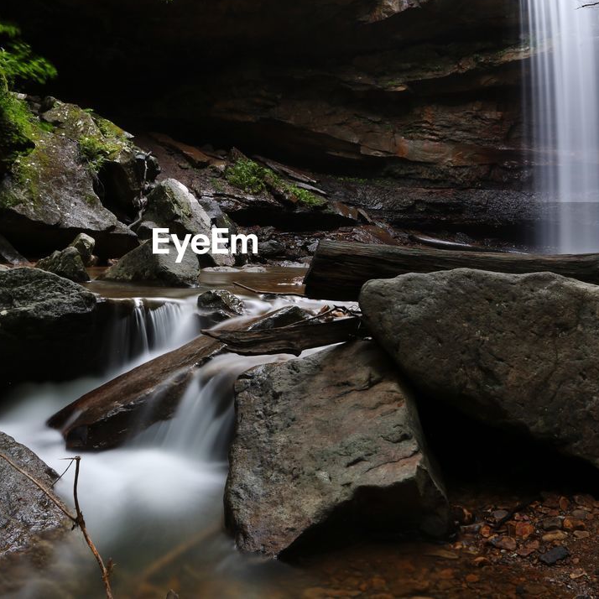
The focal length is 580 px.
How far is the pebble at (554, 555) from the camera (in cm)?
255.7
